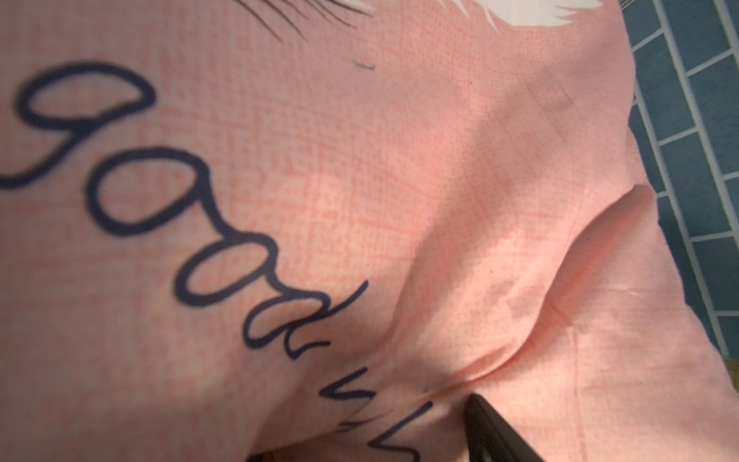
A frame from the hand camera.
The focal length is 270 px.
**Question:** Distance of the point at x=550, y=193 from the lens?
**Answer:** 10.0cm

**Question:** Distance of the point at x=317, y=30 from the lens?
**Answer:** 7.4cm

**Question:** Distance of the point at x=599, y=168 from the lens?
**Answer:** 12.2cm

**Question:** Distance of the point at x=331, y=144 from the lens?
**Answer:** 6.8cm

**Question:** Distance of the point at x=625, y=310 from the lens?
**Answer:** 11.6cm

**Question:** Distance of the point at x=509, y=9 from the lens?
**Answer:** 11.4cm

